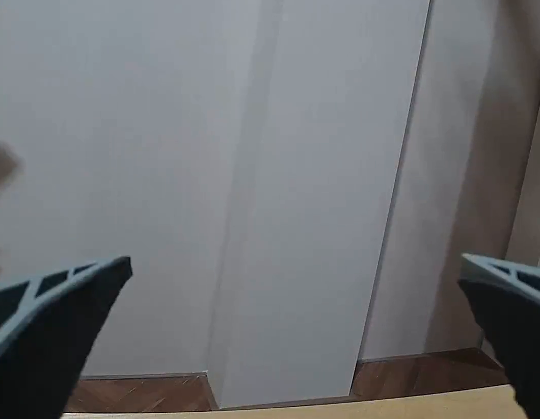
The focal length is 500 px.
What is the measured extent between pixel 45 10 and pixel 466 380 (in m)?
2.068

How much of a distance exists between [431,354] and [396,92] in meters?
1.266

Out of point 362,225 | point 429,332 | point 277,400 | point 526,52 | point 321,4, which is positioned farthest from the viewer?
point 429,332

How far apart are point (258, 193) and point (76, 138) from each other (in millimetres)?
575

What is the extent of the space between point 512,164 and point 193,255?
139.6 cm

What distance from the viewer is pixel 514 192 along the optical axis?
2.111 metres

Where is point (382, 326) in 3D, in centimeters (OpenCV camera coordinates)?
(46.6, 49.7, 210.0)

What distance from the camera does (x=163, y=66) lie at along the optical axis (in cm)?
149.4

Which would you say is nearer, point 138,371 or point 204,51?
point 204,51

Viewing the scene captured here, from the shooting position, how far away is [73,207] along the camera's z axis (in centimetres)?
155.9

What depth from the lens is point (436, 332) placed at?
220.9 centimetres

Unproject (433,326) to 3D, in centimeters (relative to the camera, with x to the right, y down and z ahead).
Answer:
(71.5, 52.9, 219.5)

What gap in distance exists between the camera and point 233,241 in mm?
1680

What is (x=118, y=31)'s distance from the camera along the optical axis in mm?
1422

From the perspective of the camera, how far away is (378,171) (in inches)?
64.01

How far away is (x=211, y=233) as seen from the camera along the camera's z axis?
172.6 centimetres

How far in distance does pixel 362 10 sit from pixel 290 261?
2.704ft

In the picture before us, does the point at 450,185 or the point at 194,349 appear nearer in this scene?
the point at 194,349

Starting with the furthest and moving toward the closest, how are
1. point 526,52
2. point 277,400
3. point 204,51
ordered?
point 526,52 → point 277,400 → point 204,51

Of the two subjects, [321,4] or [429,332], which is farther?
[429,332]

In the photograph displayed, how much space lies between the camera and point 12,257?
1.552 metres

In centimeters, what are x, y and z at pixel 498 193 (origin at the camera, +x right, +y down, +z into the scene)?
(99.4, -5.0, 208.5)

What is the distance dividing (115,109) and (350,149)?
0.744m
